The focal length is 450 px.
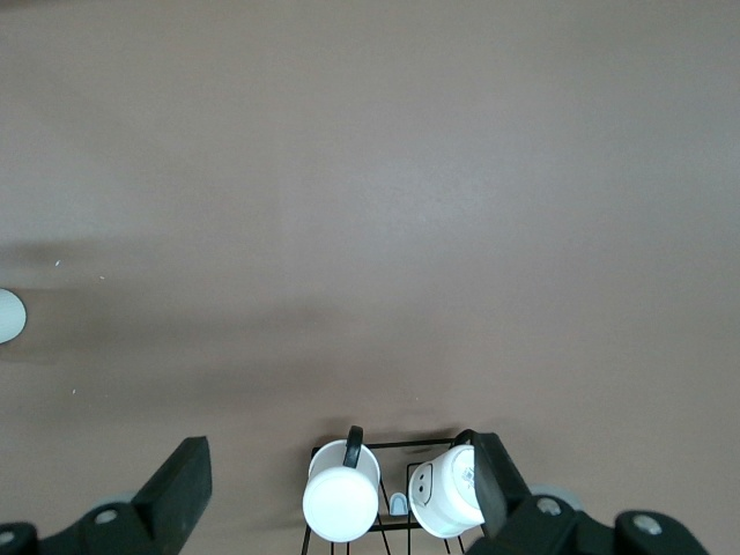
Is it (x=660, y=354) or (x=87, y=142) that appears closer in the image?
(x=87, y=142)

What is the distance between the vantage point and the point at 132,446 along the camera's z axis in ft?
2.132

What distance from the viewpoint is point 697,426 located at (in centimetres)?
67.0

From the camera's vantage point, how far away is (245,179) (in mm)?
624

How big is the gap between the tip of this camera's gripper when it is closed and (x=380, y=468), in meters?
0.543

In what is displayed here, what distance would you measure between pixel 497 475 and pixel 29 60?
0.777 meters

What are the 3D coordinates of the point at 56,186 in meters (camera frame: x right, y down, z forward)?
(-0.442, -0.129, 0.617)

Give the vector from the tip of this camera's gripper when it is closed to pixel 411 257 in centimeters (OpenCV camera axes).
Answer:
(6.5, -9.1, 47.5)

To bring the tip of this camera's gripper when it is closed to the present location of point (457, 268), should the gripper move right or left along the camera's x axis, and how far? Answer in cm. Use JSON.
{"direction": "right", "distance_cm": 13.2}

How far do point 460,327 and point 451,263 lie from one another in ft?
0.312

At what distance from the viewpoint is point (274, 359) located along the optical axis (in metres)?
0.646

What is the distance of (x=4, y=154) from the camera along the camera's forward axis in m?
0.612

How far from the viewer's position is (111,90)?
60.9cm

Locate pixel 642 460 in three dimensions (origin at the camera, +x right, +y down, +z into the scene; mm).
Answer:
(409, 276, 673)

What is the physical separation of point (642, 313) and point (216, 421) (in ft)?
2.113

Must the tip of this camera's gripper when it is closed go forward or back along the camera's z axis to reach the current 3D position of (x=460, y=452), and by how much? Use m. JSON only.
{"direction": "forward", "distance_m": 0.355}

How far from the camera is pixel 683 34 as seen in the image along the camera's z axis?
0.620m

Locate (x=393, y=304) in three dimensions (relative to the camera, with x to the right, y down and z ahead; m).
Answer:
(0.030, 0.036, 0.644)

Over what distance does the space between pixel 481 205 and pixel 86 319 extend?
587 mm

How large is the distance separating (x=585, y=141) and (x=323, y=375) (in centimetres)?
50.2

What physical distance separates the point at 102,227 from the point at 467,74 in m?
0.554

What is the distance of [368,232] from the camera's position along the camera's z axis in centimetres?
63.4

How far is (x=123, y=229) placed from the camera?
625mm
